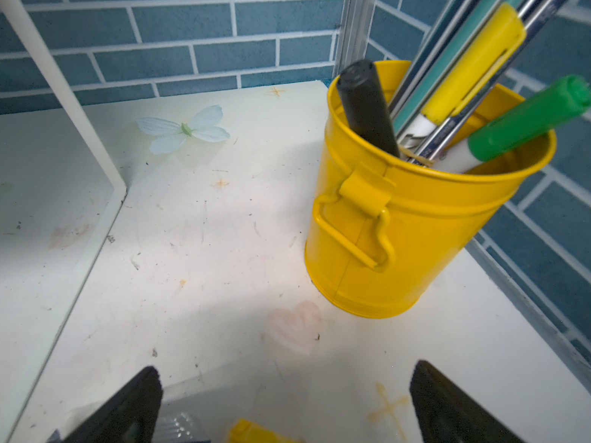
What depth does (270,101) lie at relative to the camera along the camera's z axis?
360mm

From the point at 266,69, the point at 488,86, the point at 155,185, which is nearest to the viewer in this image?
the point at 488,86

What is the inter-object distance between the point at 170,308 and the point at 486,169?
0.199 metres

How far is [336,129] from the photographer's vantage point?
0.106 metres

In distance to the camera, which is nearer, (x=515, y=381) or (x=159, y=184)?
(x=515, y=381)

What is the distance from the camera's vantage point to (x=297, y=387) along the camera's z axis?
0.475 ft

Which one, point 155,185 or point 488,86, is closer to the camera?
point 488,86

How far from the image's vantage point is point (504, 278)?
26.0 cm

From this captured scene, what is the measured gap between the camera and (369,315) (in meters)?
0.172

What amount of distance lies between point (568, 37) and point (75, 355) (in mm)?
377

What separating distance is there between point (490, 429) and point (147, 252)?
210mm

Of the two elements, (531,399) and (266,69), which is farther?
(266,69)

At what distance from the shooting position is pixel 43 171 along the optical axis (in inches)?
9.50

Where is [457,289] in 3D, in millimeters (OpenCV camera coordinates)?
(121, 48, 197)

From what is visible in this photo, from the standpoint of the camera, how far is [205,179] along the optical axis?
0.820ft

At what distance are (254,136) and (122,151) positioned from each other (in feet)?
0.474

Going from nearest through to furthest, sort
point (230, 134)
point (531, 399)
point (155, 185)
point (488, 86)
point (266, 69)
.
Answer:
point (488, 86) < point (531, 399) < point (155, 185) < point (230, 134) < point (266, 69)

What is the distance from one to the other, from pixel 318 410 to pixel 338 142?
13.2 cm

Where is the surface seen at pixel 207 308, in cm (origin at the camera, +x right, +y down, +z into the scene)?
(-6.1, 5.6, 16.9)

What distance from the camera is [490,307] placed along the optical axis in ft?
0.624

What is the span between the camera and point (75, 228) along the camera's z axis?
0.660 feet

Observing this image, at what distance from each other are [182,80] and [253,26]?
12.5 cm

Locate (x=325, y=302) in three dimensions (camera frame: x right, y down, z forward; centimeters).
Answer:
(2.1, 5.4, 18.0)
